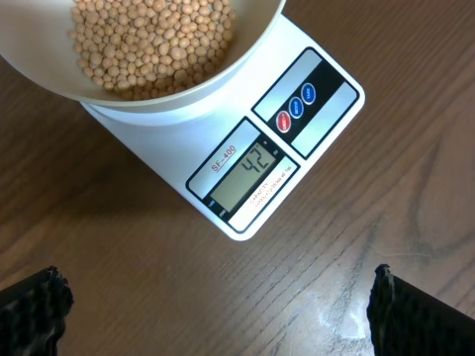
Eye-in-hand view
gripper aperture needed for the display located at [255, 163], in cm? 2.0 cm.
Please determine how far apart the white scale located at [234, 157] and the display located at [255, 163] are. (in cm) 1.7 cm.
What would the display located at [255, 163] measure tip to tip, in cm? 5.2 cm.
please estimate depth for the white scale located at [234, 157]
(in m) 0.237 m.
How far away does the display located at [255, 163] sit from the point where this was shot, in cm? 23.8 cm.
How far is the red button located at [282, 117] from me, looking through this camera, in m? 0.242 m.
